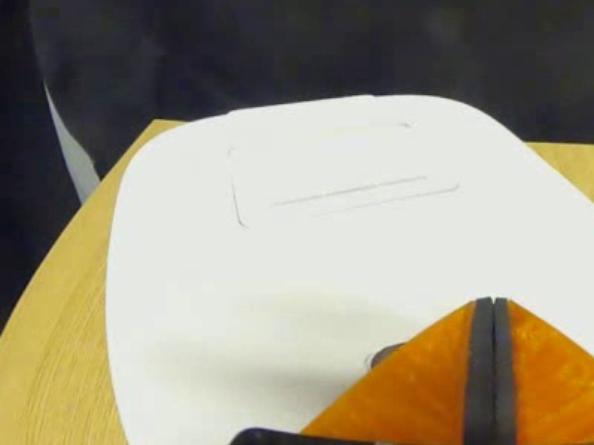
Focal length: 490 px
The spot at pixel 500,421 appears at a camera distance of 9.2 cm.
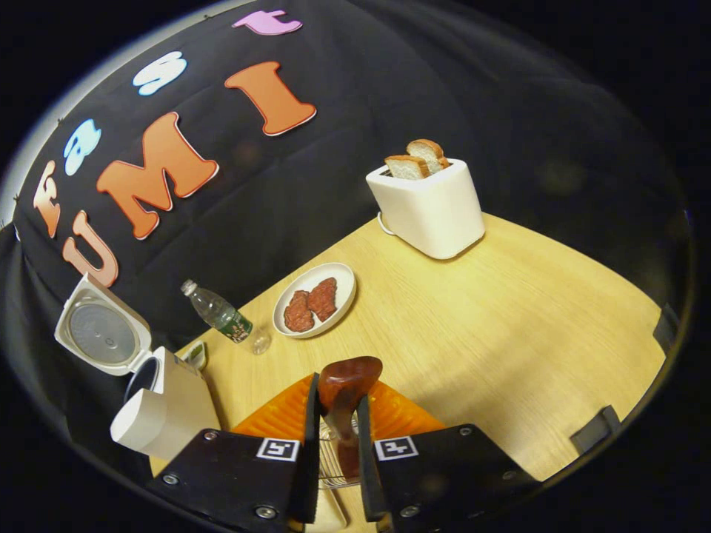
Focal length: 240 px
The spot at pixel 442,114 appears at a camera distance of 57.0 cm.
